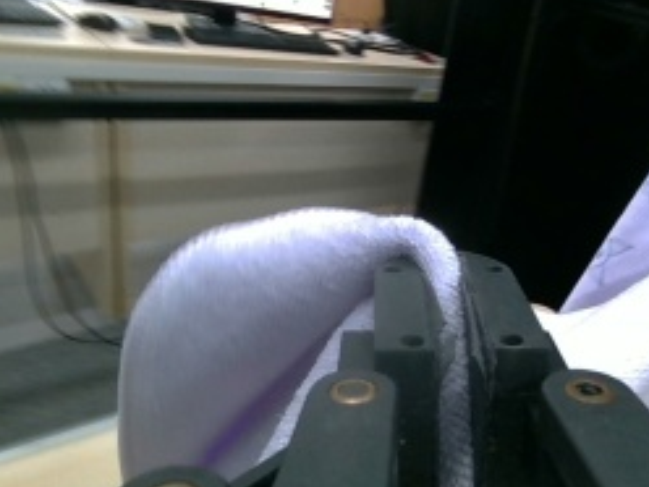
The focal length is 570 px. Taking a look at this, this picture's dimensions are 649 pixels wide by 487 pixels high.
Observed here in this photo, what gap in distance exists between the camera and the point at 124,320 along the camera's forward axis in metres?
1.60

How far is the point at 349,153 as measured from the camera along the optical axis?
187.6 cm

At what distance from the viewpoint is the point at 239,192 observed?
66.40 inches

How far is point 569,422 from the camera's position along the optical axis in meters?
0.06

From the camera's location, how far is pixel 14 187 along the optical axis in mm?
1290

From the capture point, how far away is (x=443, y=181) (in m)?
1.49

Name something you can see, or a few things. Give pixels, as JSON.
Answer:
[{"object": "towel", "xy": [263, 305]}]

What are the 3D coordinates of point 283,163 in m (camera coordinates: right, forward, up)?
(-0.115, 1.738, 0.238)

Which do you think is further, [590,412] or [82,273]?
[82,273]

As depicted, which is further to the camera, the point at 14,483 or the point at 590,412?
the point at 14,483

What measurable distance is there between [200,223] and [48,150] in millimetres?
456

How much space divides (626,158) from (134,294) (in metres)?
1.31

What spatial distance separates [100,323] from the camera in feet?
5.17

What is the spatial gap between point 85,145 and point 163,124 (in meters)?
0.19

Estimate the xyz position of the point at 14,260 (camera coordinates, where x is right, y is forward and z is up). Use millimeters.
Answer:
(-697, 1364, -40)

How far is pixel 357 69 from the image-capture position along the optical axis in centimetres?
139.4

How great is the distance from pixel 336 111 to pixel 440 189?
37.7 centimetres

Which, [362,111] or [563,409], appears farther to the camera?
[362,111]
